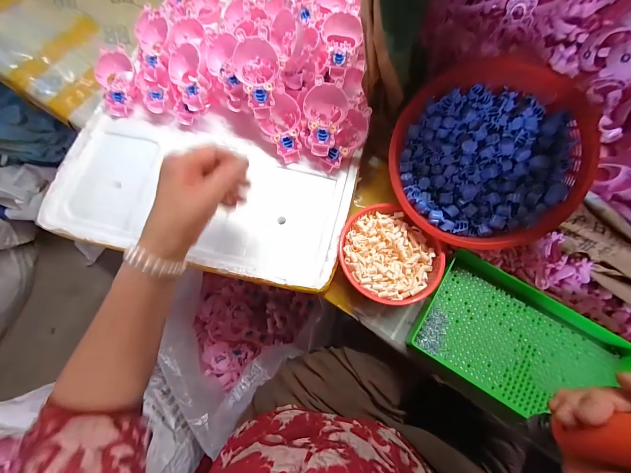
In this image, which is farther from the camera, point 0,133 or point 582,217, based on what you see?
point 0,133

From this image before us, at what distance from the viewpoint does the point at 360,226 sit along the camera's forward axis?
384mm

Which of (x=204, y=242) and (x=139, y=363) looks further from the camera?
(x=204, y=242)

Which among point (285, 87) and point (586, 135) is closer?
point (586, 135)

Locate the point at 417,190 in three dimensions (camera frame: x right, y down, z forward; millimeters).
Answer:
(138, -62, 381)

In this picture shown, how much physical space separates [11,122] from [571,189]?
1186 mm

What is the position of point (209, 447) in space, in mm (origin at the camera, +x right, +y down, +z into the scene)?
(-186, 370, 493)

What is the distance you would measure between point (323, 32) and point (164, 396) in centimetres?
69.4

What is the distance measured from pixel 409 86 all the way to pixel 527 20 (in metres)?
0.222

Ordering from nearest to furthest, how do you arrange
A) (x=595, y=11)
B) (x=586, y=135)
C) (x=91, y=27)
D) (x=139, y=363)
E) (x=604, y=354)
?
(x=139, y=363)
(x=586, y=135)
(x=604, y=354)
(x=595, y=11)
(x=91, y=27)

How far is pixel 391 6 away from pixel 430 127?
146 millimetres

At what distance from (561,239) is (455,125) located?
20.6 cm

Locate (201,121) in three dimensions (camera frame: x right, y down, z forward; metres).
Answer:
(-0.181, -0.182, 0.455)

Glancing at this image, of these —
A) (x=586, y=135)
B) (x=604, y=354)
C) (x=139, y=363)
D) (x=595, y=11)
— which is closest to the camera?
(x=139, y=363)

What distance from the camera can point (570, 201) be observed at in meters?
0.327

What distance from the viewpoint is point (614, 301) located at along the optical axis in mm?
366

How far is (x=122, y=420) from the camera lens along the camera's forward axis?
27.3cm

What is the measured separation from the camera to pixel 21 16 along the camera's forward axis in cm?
60.8

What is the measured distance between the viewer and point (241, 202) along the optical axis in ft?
1.121

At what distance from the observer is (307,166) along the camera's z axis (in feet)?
1.415

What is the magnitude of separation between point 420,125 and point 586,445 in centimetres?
35.5

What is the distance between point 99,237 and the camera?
39.6 centimetres

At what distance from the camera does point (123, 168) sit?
438mm
